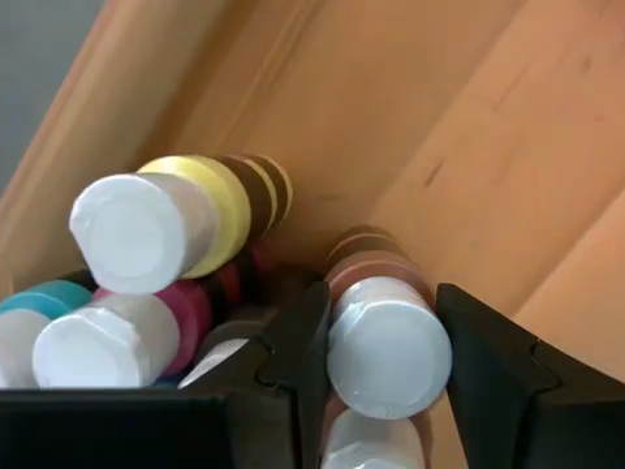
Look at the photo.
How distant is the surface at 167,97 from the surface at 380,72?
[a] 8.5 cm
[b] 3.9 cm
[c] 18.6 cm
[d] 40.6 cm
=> [a]
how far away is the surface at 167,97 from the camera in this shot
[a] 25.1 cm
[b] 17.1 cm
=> [b]
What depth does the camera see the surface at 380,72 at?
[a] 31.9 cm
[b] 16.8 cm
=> [b]
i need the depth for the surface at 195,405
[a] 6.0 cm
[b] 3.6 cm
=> [b]
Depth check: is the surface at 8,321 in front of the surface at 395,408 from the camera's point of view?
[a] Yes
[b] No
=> [b]
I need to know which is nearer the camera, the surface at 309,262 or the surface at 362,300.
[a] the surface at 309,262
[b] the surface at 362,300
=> [b]
